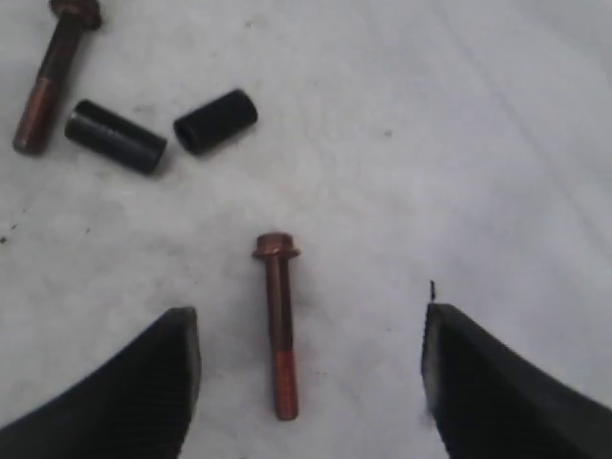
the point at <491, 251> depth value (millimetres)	225
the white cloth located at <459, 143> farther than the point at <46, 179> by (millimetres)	63
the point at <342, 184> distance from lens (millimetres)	210
